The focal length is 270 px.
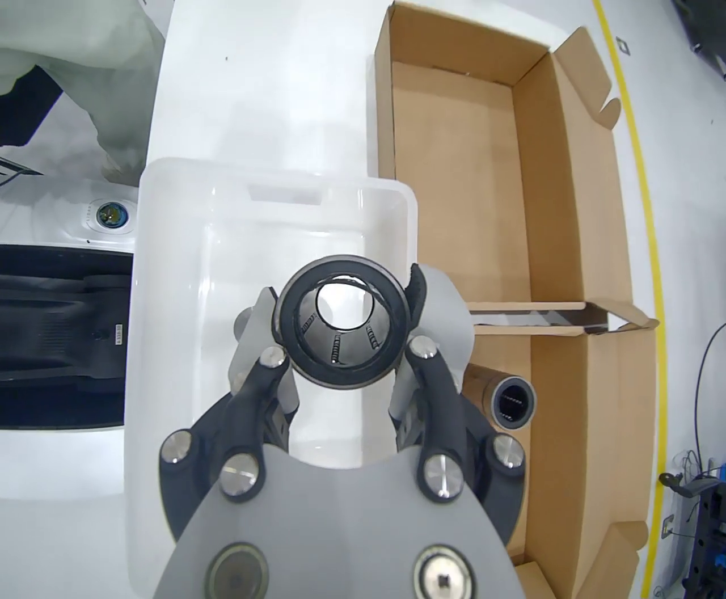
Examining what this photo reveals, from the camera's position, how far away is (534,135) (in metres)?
0.33

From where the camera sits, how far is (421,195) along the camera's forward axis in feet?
1.06

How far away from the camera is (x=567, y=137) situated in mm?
295

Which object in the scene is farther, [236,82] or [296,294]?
[236,82]

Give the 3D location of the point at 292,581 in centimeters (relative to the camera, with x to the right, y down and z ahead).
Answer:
(-1.1, 5.1, 4.3)

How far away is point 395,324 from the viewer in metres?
0.11

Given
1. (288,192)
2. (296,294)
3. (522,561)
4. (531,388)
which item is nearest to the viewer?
(296,294)

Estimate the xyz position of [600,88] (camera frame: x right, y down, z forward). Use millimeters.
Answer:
(376, -305, 375)

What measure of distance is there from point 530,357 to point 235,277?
14.34 inches

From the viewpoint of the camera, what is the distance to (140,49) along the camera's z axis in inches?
13.82

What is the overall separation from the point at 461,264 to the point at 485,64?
10.29 inches

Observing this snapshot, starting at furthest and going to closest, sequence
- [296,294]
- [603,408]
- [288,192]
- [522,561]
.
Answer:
[522,561]
[603,408]
[288,192]
[296,294]

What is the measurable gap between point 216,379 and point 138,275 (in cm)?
12.9

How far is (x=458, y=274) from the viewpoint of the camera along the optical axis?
324 mm

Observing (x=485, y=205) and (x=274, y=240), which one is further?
(x=485, y=205)

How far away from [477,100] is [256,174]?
32.8 centimetres

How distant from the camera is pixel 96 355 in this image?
1.669 feet

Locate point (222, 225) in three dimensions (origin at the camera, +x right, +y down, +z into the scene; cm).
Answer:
(-13.6, -6.4, 27.4)

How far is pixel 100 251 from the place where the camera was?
0.45 meters

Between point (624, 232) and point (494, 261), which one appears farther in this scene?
point (624, 232)

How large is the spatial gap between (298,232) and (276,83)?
0.577ft

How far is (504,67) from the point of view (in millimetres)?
333

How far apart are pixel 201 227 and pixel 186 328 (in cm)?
10.1
